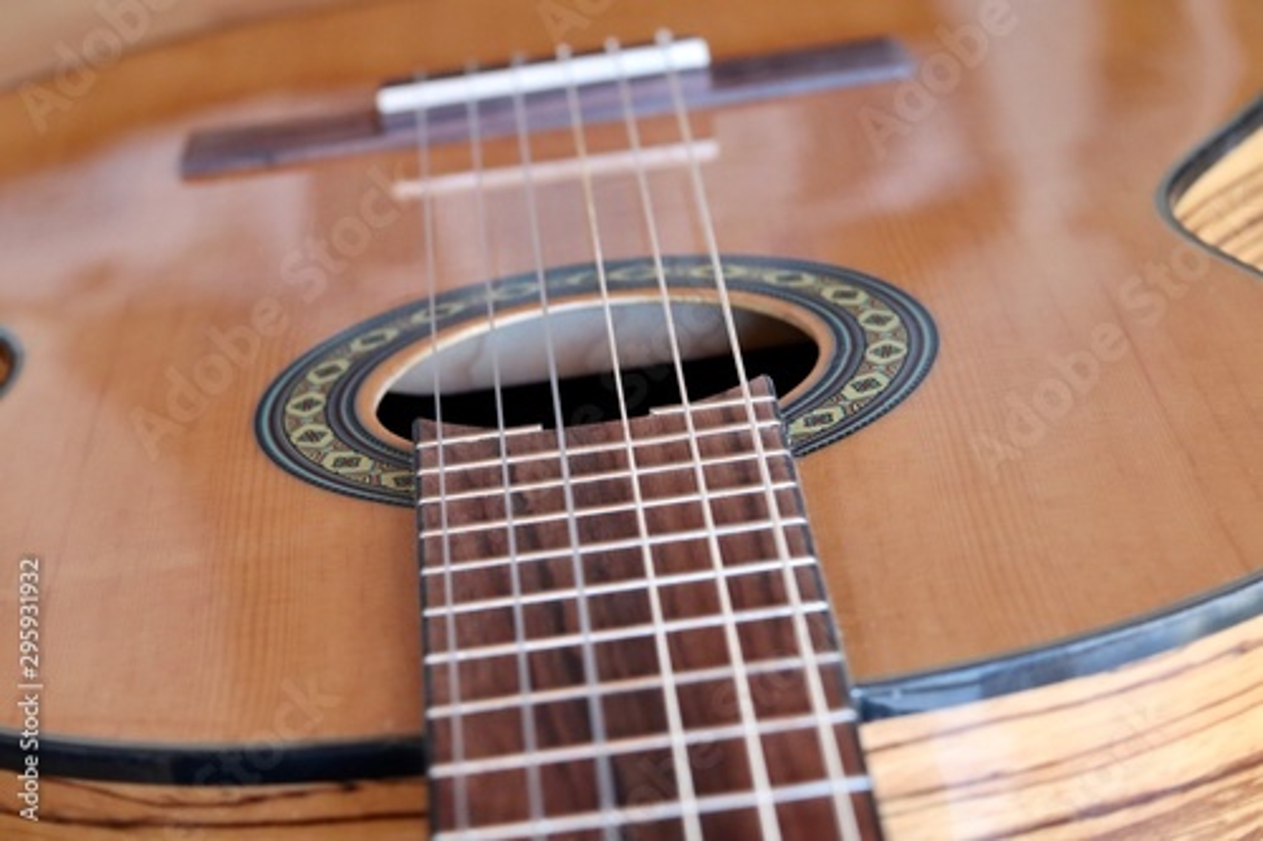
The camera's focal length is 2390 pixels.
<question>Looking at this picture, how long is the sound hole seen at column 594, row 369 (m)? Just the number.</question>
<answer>0.10</answer>
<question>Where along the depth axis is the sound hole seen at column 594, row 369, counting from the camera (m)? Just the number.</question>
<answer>0.53</answer>
